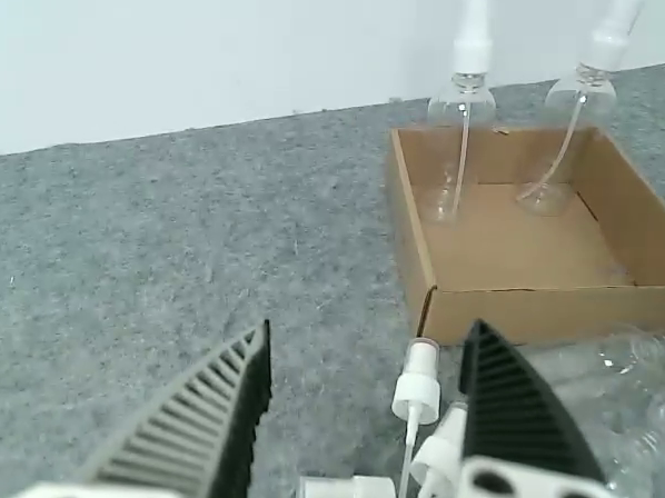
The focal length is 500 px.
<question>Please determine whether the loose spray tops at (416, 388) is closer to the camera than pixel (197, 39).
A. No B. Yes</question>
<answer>B</answer>
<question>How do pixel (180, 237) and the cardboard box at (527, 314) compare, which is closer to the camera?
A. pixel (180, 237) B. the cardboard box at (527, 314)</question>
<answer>B</answer>
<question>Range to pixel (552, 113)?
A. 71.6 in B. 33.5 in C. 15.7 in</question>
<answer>C</answer>
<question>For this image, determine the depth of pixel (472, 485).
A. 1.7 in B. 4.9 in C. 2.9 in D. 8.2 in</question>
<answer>C</answer>
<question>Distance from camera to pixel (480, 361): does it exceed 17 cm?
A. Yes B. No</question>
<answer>B</answer>
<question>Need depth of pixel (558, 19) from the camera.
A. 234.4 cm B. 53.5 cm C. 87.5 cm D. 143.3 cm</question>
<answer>B</answer>
